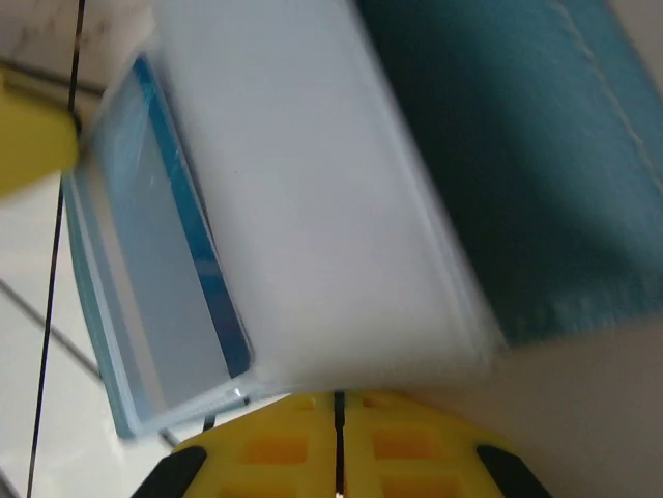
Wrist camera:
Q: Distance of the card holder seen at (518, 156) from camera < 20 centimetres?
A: Yes.
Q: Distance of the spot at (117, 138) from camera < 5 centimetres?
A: No.
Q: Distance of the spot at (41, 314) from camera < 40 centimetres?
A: Yes.
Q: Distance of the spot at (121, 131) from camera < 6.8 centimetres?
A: No.
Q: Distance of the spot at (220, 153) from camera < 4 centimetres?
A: No.
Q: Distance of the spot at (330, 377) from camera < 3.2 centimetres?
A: No.
